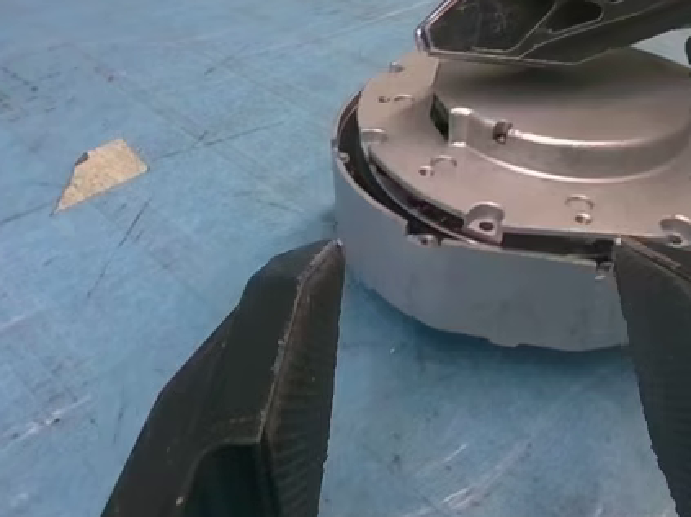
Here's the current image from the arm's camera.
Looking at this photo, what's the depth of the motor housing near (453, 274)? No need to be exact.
Close to 12 cm.
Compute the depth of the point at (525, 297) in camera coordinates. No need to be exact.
It's roughly 12 cm from the lens.
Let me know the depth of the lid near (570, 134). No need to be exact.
I'd estimate 12 cm.
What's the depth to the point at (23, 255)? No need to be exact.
Roughly 18 cm.
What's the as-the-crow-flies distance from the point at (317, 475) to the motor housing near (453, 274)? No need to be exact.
About 5 cm apart.
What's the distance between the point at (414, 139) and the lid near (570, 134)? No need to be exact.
approx 3 cm
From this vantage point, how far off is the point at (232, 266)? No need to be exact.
It's roughly 17 cm from the lens.
